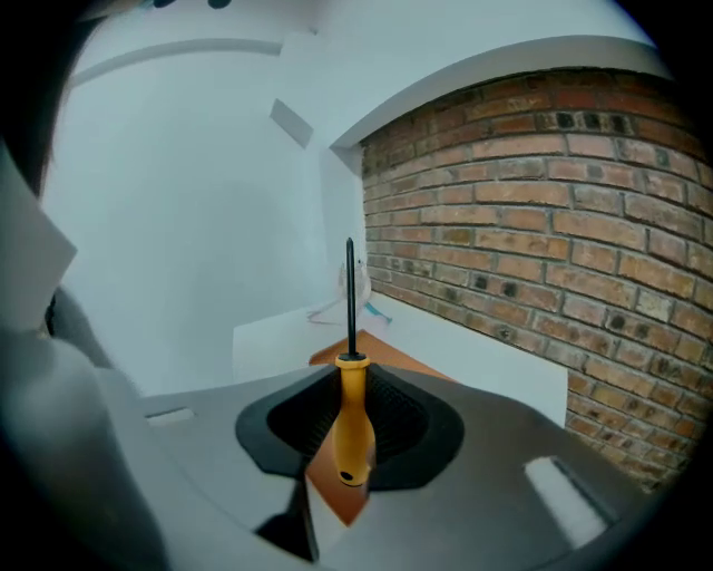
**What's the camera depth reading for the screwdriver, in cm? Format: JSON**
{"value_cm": 9.5}

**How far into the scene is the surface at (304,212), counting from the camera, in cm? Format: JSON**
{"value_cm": 68.2}

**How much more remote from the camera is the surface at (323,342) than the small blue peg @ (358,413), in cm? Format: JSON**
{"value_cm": null}

